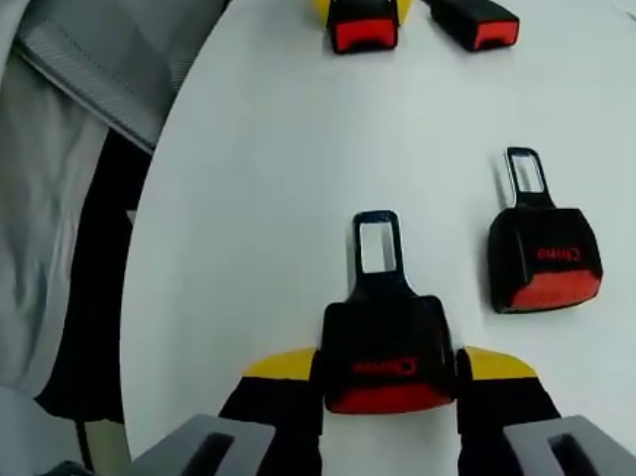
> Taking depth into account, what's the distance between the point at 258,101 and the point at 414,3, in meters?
~0.202 meters.
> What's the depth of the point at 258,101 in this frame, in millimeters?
~209 millimeters.
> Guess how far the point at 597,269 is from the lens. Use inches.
~3.9 inches.
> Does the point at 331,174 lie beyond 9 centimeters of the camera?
Yes.
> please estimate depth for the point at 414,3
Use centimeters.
~24.4 centimeters.
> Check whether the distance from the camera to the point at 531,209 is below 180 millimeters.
Yes.
